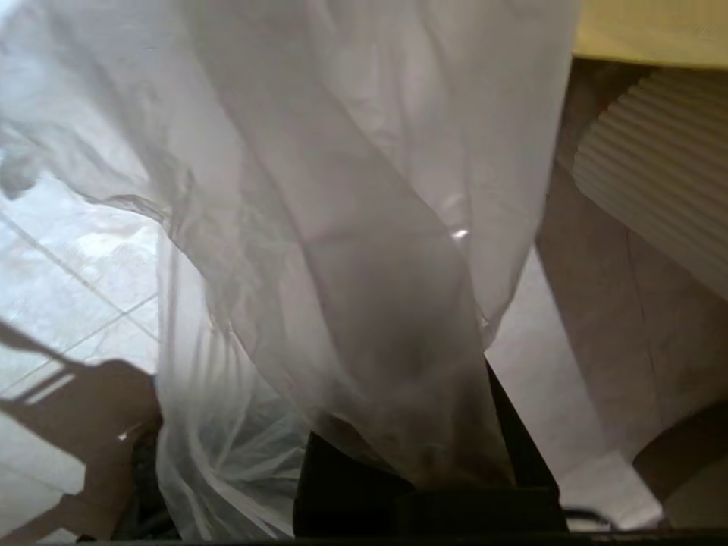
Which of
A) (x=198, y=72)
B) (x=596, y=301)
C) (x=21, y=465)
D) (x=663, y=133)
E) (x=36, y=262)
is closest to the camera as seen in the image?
(x=198, y=72)

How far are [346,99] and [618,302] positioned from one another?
0.778m

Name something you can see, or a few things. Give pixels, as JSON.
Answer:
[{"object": "new bag", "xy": [337, 189]}]

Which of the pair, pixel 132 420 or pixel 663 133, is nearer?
pixel 663 133

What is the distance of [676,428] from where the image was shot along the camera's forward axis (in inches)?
43.18

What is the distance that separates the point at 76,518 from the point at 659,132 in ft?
3.127

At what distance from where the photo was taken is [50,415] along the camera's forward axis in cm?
64.1

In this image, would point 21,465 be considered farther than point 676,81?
Yes

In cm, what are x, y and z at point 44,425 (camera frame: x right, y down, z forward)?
(-43.0, 20.4, 64.7)

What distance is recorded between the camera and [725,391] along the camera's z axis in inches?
43.03

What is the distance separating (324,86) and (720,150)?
0.335 meters

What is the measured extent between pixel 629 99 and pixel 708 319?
65.9cm

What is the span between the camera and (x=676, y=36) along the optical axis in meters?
0.276

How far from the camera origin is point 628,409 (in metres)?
1.031

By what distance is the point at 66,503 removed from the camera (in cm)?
75.2

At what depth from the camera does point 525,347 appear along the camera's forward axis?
821 millimetres

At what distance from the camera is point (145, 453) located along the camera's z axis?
608 mm

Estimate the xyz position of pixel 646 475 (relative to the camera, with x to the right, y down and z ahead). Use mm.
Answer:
(642, 459, 1120)
